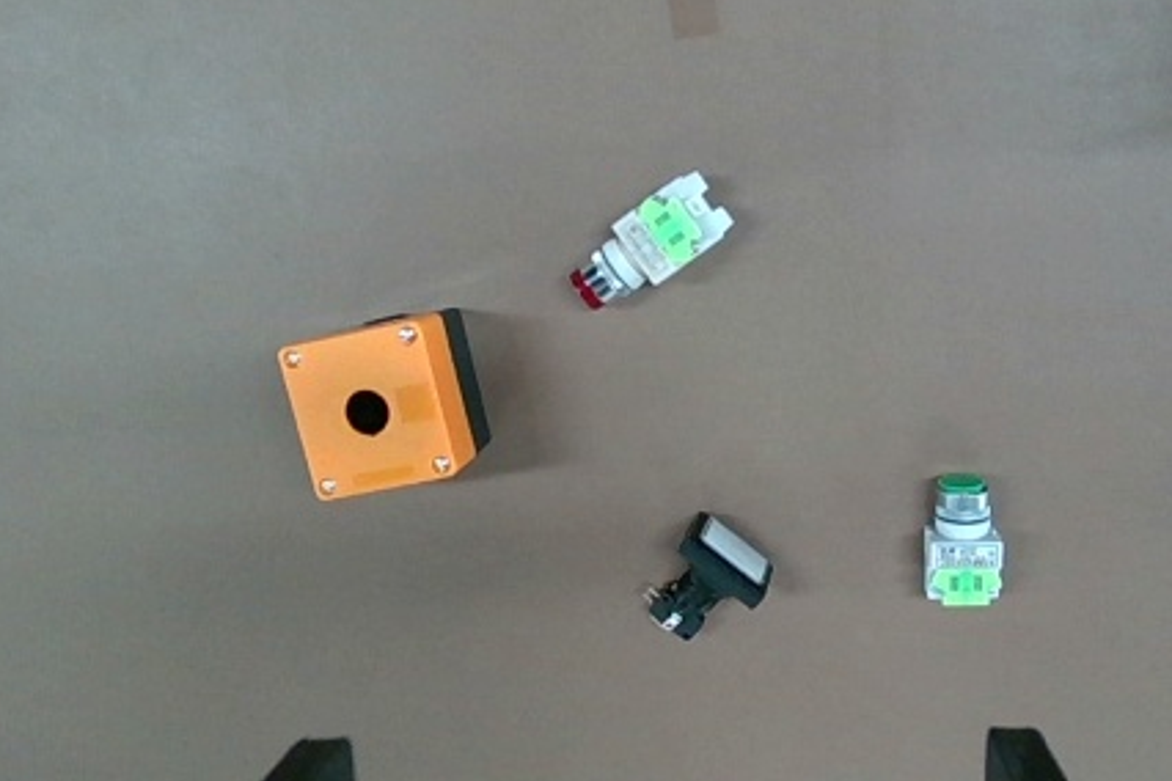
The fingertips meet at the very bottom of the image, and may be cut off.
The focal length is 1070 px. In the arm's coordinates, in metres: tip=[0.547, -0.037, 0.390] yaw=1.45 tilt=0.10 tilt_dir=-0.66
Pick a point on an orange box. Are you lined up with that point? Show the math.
Orange box: at (386, 394)
Where the gripper would land: (763, 342)
Gap right in the picture ~ -0.175 m
Gap up in the picture ~ -0.011 m
Picture right, in the arm's axes = (cos(yaw), sin(yaw)) = (cos(1.45), sin(1.45)) = (0.121, 0.993)
Picture up, in the arm's axes = (-sin(yaw), cos(yaw)) = (-0.993, 0.121)
Move = gap right * picture right + gap up * picture up = -0.175 * (0.121, 0.993) + (-0.011) * (-0.993, 0.121) = (-0.010, -0.175) m
Target = tip + move = (0.547, -0.037) + (-0.010, -0.175) = (0.537, -0.212) m
Length of the move = sqrt((-0.010)**2 + (-0.175)**2) = 0.175 m
Lined up (within 0.02 m)? 0.175 >= 0.02, so no
